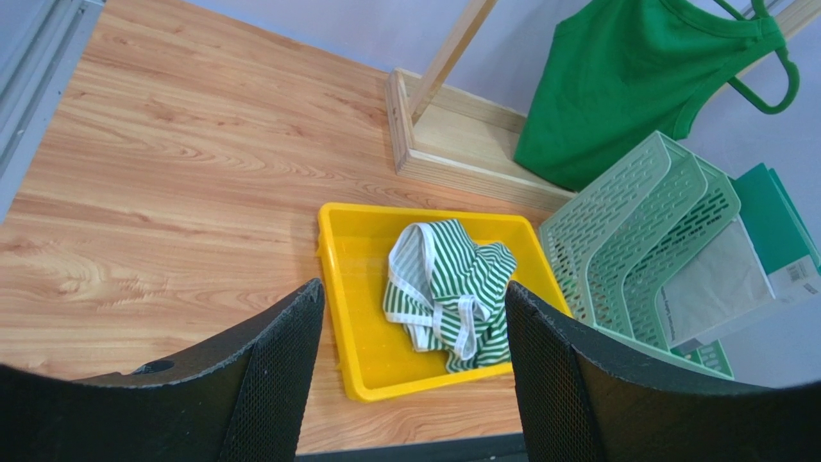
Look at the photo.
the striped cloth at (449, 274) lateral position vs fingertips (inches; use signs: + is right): 1.6
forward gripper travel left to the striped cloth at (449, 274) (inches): 8.7
